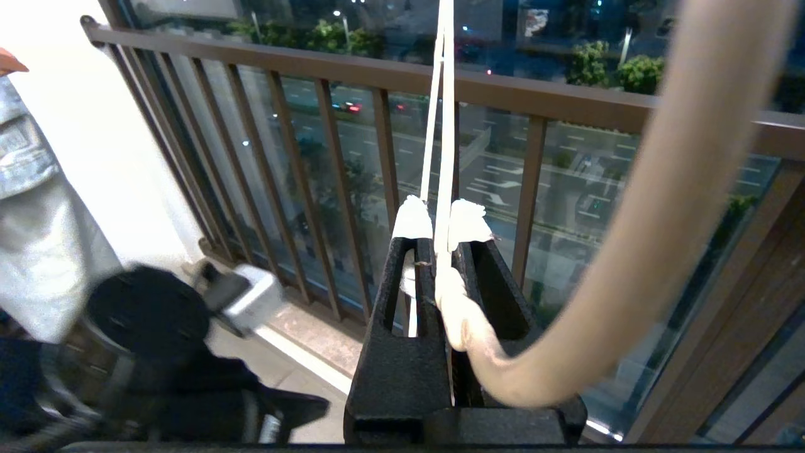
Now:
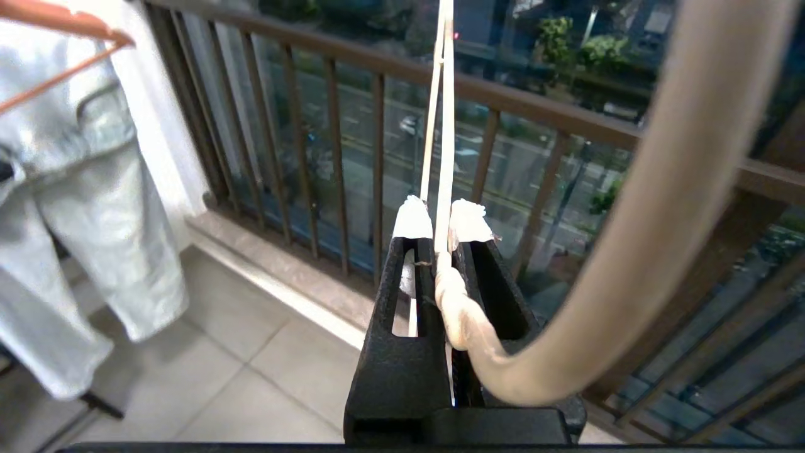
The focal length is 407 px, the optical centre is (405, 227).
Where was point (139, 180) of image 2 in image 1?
[72, 223]
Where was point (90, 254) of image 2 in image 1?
[26, 311]
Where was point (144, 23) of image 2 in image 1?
[118, 68]
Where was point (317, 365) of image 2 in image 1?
[315, 424]
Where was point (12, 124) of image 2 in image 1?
out of view
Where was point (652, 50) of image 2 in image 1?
out of view
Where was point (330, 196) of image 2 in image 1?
[308, 230]
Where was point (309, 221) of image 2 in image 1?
[292, 260]
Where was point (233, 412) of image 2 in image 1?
out of view
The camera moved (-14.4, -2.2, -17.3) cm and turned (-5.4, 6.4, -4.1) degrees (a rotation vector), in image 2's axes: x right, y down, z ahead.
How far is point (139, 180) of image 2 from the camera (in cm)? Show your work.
In image 1: (72, 223)
Lens distortion: small
With the camera's turn undone = (72, 223) rotated by (5.4, -6.4, 4.1) degrees = (-13, 154)
Parallax in x = -13 − 139 = -152 px
Pixels from centre = -13 − 405 = -418 px
Depth = (focal length × move right − pixels from centre × move ahead) ÷ parallax = (407 × (-14.4) − (-418) × (-17.3)) ÷ (-152) = (-5860.8 − 7231.4) ÷ (-152) = -13092.2 ÷ (-152) = 86.1 cm
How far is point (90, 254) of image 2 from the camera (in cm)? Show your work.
In image 1: (26, 311)
Lens distortion: small
With the camera's turn undone = (26, 311) rotated by (5.4, -6.4, 4.1) degrees = (-68, 248)
Parallax in x = -68 − 90 = -158 px
Pixels from centre = -68 − 405 = -473 px
Depth = (focal length × move right − pixels from centre × move ahead) ÷ parallax = (407 × (-14.4) − (-473) × (-17.3)) ÷ (-158) = (-5860.8 − 8182.9) ÷ (-158) = -14043.7 ÷ (-158) = 88.9 cm
